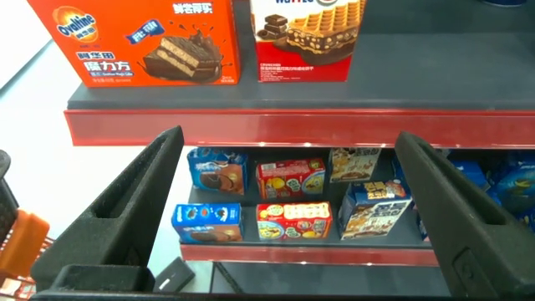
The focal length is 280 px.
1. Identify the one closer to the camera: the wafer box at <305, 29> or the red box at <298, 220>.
the wafer box
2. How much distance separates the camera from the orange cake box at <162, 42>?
approx. 10.2 inches
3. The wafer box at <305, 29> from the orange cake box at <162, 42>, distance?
approx. 5.2 inches
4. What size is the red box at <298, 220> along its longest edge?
approx. 5.5 inches
